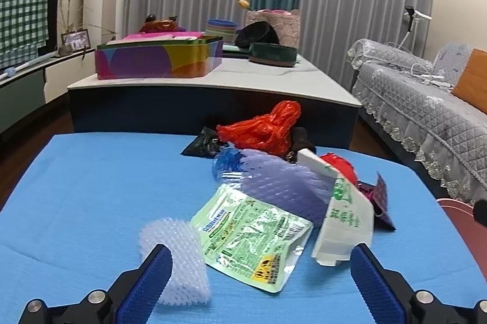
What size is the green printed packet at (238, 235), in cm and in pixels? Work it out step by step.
Actual span ≈ 12.2 cm
Opposite edges: (194, 215), (297, 261)
Span in the image = sqrt((297 - 194)^2 + (261 - 215)^2) = 113 px
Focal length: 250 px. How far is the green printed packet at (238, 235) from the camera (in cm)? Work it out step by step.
Depth = focal length * actual span / span in the image = 250 * 12.2 / 113 = 27.0 cm
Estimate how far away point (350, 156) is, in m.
0.441
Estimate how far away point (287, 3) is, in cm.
171.5
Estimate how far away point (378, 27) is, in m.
1.816
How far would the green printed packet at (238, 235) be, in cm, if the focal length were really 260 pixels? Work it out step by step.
Depth = focal length * actual span / span in the image = 260 * 12.2 / 113 = 28.1 cm
